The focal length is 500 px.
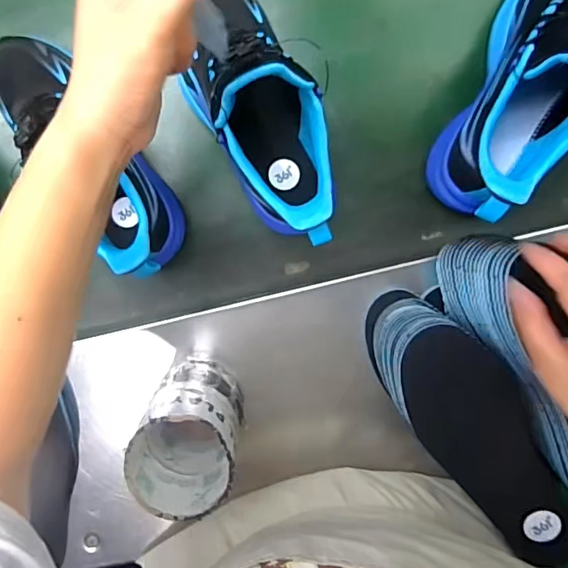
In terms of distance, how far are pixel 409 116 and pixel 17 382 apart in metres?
0.396

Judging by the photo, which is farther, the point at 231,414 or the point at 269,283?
the point at 269,283

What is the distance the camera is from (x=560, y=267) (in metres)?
0.315

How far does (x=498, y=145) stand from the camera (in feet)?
1.507

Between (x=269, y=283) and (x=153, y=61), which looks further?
(x=269, y=283)

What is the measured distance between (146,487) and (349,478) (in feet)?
0.573

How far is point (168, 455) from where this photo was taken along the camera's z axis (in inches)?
17.56

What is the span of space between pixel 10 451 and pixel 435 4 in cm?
48.3

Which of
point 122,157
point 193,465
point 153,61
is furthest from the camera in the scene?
point 193,465

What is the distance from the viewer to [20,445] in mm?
236

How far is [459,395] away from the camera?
1.321ft

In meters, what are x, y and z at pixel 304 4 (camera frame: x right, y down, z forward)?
(0.017, -0.250, 0.439)

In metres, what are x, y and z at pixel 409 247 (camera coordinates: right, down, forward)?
(0.116, -0.036, 0.489)

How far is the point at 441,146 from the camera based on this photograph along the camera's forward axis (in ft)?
1.477

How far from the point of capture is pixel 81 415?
0.485 m

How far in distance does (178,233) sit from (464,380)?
0.861 feet

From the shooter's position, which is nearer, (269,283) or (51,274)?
(51,274)

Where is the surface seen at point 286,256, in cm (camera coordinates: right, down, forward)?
(0.0, -2.7, 48.1)

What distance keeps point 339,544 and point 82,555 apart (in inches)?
14.39

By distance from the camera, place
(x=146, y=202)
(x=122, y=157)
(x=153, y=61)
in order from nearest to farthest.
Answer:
(x=153, y=61)
(x=122, y=157)
(x=146, y=202)

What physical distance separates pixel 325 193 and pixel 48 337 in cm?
22.7

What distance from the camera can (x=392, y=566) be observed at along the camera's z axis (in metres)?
0.240

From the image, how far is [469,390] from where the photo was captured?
0.401m
